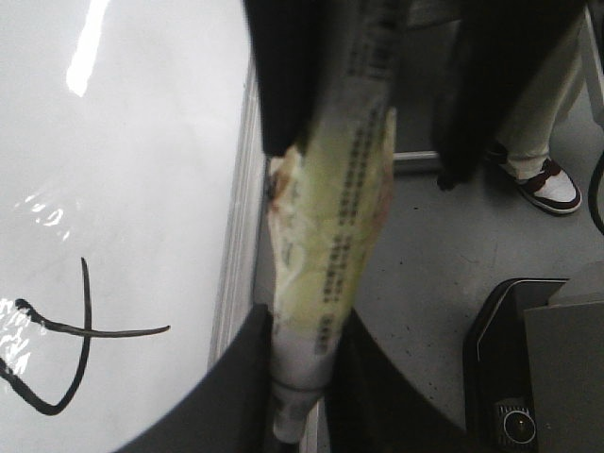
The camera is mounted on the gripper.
Is the spot at <536, 179> nearer the camera than the spot at <331, 229> is? nope
distance from camera to the spot at <379, 288> (metres)? Just the number. 1.054
Calculate the distance from the spot at <4, 344> to the spot at <379, 288>. Use metres. Just the number. 0.928
